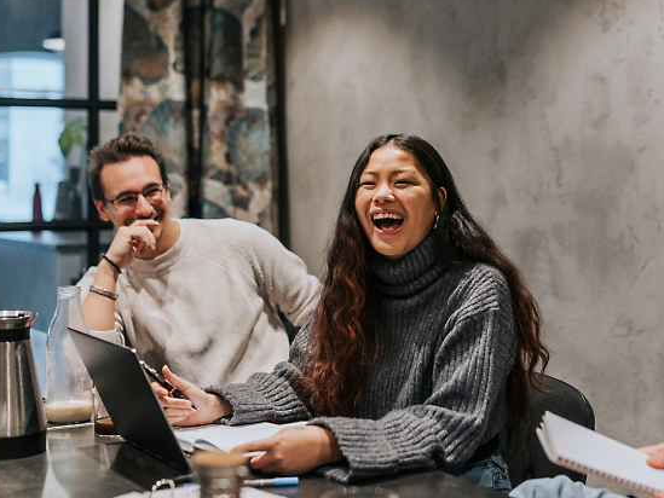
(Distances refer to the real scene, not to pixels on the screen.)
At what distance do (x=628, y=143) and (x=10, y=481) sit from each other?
1834mm

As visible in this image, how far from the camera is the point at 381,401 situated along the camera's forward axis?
1.66 meters

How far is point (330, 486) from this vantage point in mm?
1182

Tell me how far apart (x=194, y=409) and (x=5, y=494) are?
1.41ft

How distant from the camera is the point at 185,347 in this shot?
2.33 metres

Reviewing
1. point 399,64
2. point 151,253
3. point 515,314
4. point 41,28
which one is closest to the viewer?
point 515,314

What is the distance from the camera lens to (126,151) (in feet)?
7.96

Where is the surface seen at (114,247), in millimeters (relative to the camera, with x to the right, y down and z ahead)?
(-547, -5, 2282)

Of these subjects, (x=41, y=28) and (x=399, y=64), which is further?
(x=41, y=28)

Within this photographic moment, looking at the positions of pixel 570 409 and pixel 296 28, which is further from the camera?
pixel 296 28

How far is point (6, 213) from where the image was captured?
4.00 metres

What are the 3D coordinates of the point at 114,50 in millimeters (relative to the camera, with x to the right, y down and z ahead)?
(-983, -906, 4103)

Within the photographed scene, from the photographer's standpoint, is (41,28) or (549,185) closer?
(549,185)

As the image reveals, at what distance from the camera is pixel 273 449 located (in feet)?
3.95

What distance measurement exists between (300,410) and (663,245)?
4.01 feet

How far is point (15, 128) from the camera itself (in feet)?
13.2

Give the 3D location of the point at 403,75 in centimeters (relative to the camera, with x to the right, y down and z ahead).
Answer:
(28, -68, 342)

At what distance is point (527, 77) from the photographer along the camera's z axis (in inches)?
109

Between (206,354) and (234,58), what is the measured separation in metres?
2.12

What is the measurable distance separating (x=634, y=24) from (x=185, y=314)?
1467 millimetres

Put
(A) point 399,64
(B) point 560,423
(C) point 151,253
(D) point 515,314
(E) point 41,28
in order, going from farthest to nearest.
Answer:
(E) point 41,28 → (A) point 399,64 → (C) point 151,253 → (D) point 515,314 → (B) point 560,423

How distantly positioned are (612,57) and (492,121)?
1.83 ft

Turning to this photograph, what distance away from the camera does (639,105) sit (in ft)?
7.80
